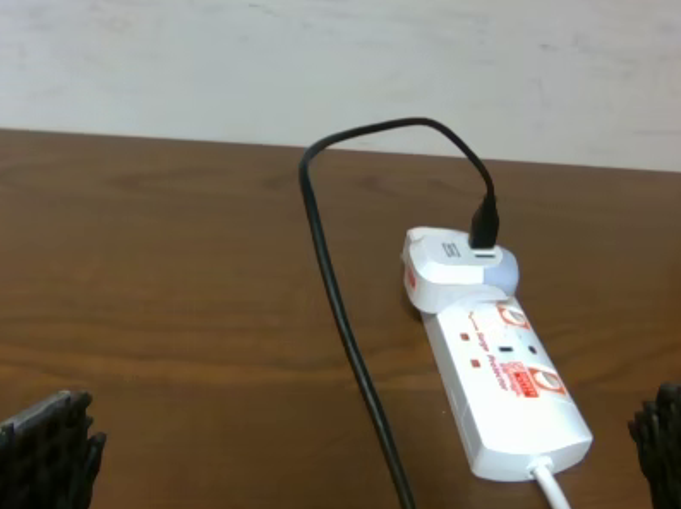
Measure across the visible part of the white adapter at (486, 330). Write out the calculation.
Physical size ≈ 15.2 cm
Edges: (451, 232), (537, 468)
Apparent size = sqrt((537 - 451)^2 + (468 - 232)^2) = 251 px
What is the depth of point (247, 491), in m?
0.265
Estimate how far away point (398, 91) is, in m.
0.600
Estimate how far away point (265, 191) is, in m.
0.535
